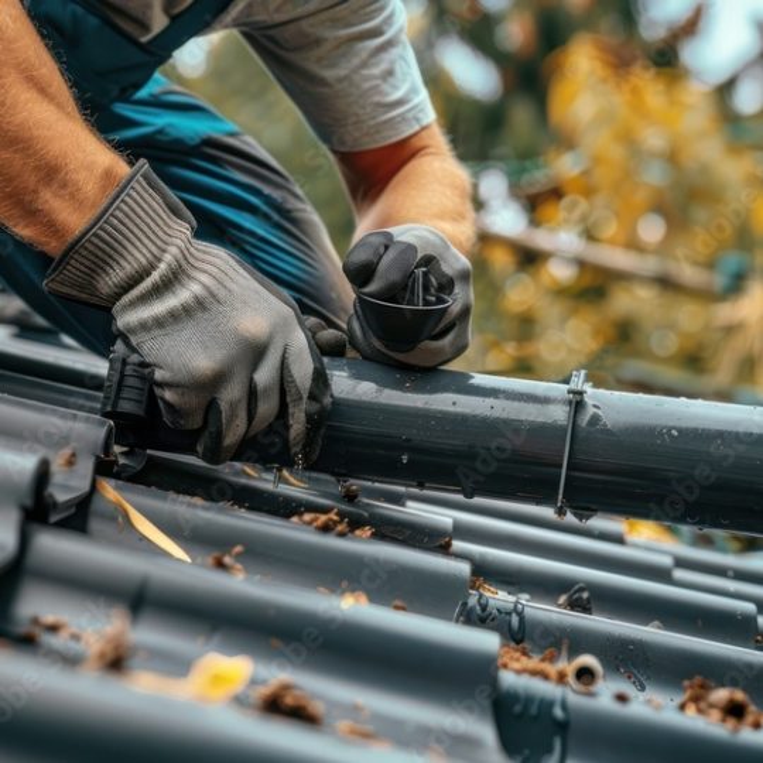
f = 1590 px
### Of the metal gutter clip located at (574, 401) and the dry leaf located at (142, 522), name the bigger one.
metal gutter clip

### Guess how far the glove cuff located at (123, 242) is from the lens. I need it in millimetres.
1004

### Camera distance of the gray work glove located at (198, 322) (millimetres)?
996

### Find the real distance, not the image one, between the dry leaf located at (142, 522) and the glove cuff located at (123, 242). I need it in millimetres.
186

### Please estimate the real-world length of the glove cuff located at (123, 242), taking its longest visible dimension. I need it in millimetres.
95

